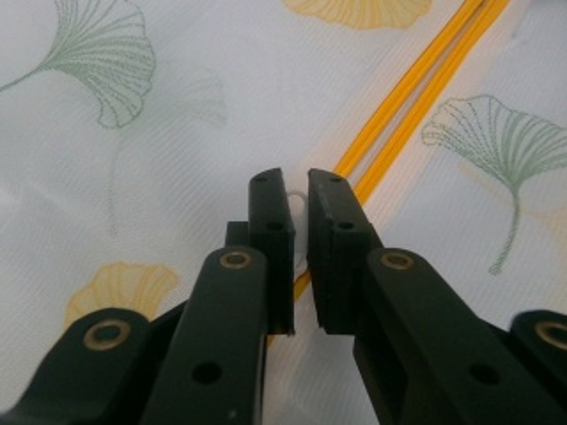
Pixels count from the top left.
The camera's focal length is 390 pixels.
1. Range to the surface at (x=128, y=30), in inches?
Approx. 5.0 inches.
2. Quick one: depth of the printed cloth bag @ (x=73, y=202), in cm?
Approx. 10.8 centimetres.
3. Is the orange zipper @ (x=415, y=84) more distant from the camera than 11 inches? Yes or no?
No.
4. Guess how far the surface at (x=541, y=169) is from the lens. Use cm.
Approx. 12.8 centimetres.
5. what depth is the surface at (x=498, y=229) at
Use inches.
Approx. 4.7 inches.
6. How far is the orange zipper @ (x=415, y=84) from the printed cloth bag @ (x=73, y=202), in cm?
Approx. 11.5 centimetres.
